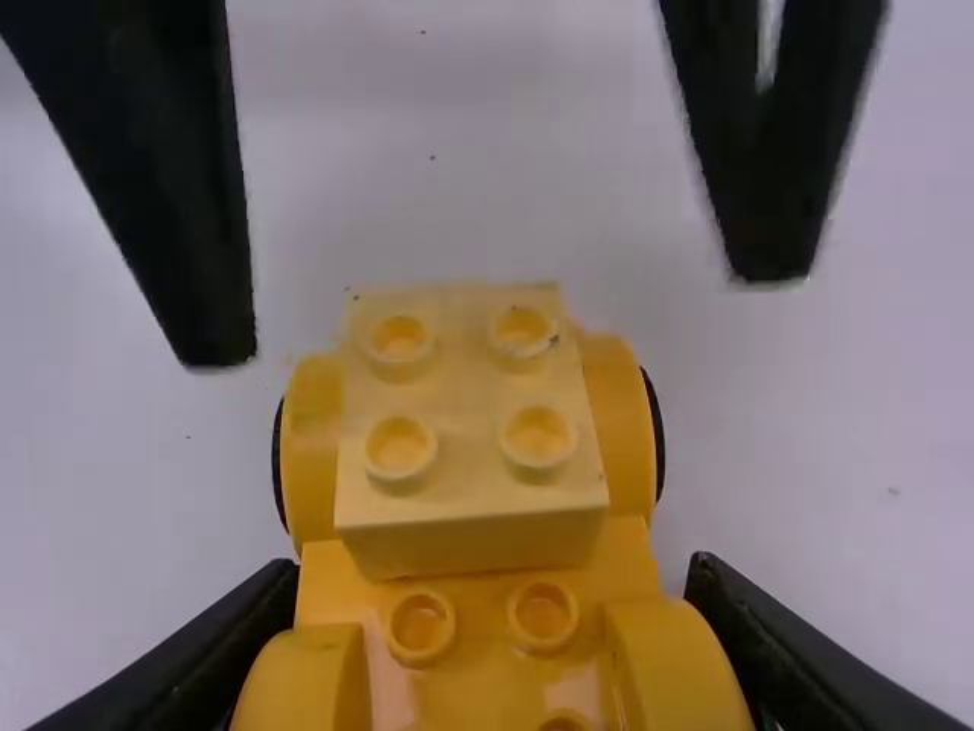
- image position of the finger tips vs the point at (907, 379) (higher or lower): lower
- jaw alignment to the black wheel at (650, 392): right: 1.0in; up: 1.1in
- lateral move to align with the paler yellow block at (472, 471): left: 0.1in
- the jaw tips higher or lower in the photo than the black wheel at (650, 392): lower
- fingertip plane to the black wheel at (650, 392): 0.6in
